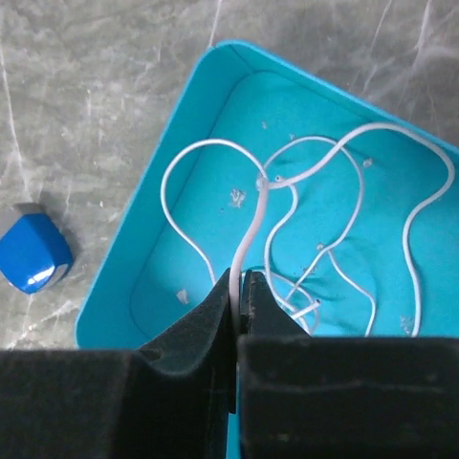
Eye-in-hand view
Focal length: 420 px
(1) For a grab at the centre of this view, which way would the grab be too far relative to the small blue block at (27,248), left or right?
Solution: right
(2) Is the left half of the image free of the small blue block at (27,248)?
Solution: no
